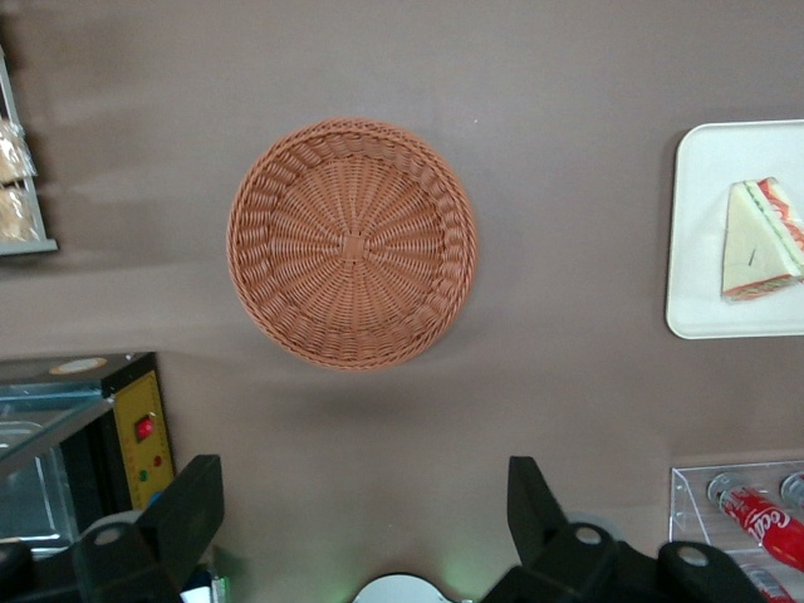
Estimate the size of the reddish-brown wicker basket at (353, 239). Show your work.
Real size ≈ 29.1 cm
Opposite edges: (352, 118), (352, 369)
Size in pixels = 369 − 118 = 251 px
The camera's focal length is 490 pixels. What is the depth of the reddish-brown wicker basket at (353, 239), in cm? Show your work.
Depth = focal length × real size / size in pixels = 490 × 29.1 / 251 = 56.8 cm
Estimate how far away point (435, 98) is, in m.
0.584
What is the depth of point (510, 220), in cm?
61.1
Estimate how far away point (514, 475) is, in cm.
13.7
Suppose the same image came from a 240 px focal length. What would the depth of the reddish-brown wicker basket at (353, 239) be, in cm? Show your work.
Depth = focal length × real size / size in pixels = 240 × 29.1 / 251 = 27.8 cm
